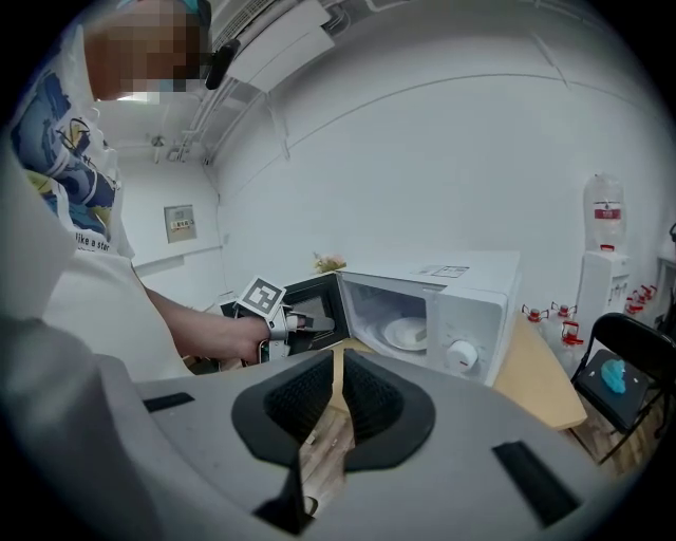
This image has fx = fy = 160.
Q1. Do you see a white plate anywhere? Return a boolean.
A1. True

